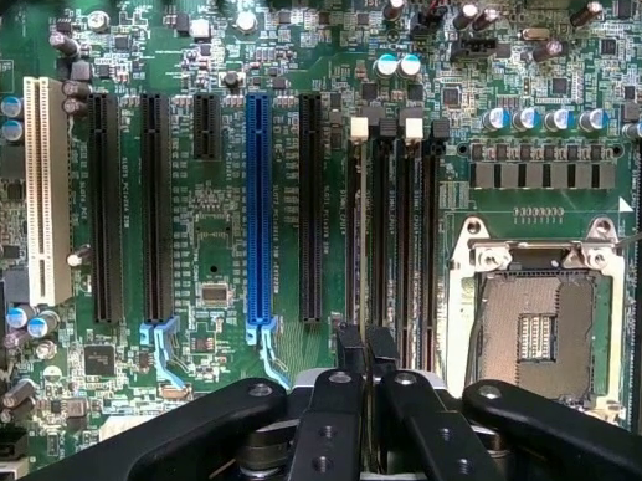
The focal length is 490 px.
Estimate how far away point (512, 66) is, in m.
0.202
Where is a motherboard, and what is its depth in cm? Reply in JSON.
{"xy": [216, 344], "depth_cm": 20.3}
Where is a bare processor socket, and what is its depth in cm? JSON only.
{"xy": [538, 328], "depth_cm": 20.6}
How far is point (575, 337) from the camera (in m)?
0.208
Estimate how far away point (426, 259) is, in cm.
20.2
